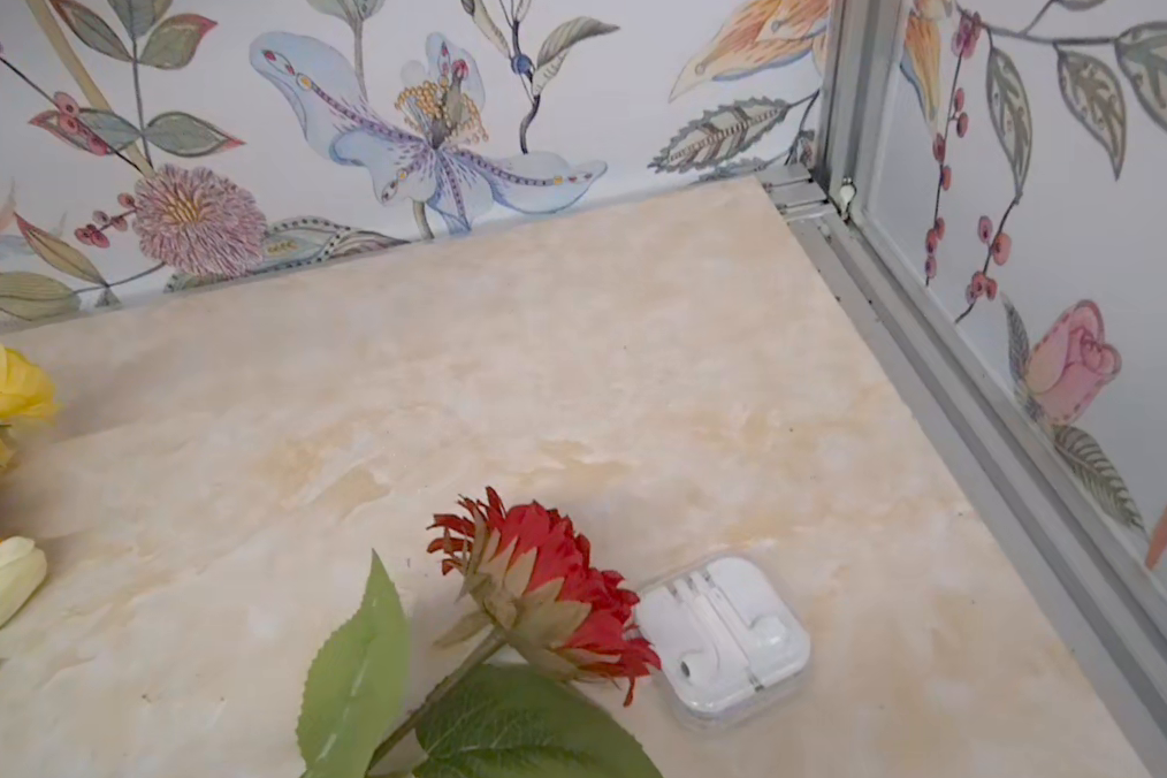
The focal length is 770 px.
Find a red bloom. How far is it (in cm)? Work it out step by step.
Location: (557, 604)
Edges: (463, 498), (633, 687)
Apparent span = sqrt((633 - 463)**2 + (687 - 498)**2) = 254 px
True span ~ 9.5 cm
Depth = focal length * true span / apparent span = 770 * 9.5 / 254 = 28.8 cm
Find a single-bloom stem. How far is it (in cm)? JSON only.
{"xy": [488, 648], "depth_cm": 29.6}
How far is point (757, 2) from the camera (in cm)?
51.4
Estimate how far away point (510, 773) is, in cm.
27.1
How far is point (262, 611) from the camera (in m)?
0.360
